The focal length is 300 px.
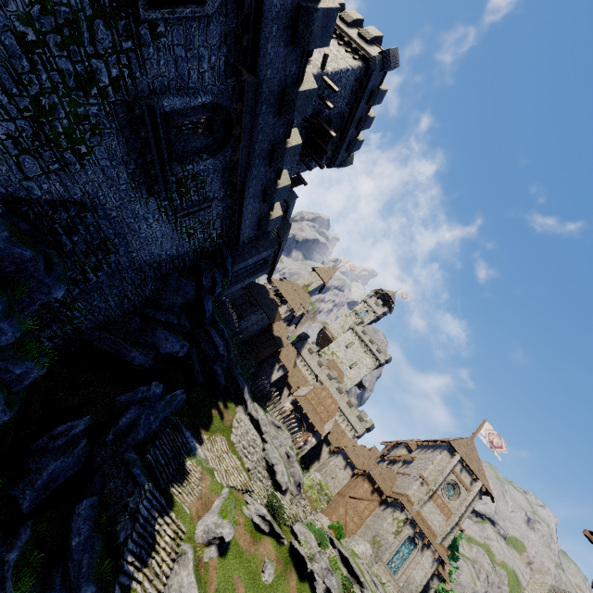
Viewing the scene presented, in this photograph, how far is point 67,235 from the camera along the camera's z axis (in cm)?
1298

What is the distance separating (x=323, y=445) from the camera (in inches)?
1569

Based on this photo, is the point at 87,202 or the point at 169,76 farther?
the point at 87,202

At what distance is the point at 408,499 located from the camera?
31.0 m

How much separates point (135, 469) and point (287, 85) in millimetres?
20192

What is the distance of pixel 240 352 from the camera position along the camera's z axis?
3597cm

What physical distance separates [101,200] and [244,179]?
6904 mm

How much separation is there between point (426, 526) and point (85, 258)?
1494 inches

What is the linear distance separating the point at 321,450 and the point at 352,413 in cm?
1628

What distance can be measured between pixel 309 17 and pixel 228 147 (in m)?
6.22

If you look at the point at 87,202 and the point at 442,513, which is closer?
the point at 87,202

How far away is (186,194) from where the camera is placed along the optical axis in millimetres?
15828

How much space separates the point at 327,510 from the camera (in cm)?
3259

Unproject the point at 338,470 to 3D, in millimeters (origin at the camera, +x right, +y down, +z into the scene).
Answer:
(5145, 21204, 36188)

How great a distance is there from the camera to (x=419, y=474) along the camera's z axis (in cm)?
3247

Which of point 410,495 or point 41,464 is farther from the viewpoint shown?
point 410,495

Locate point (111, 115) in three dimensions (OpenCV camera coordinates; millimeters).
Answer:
(-6605, -6472, 10594)

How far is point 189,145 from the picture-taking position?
13969mm

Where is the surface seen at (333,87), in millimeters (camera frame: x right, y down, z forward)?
(2743, -15657, 22219)

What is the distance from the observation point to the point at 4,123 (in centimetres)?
898

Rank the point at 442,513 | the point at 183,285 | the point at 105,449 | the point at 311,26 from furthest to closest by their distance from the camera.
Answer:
1. the point at 442,513
2. the point at 183,285
3. the point at 105,449
4. the point at 311,26

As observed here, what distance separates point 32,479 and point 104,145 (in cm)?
1483

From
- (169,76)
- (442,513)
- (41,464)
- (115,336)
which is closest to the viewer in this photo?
(169,76)
